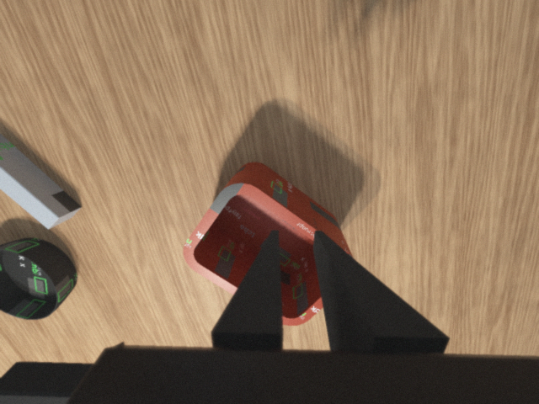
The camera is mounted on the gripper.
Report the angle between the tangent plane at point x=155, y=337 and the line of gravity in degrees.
90°.
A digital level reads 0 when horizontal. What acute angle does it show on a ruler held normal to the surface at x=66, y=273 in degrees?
11°.
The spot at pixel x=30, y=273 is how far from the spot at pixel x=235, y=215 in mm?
285 mm.
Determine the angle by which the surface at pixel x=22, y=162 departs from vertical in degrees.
0°.
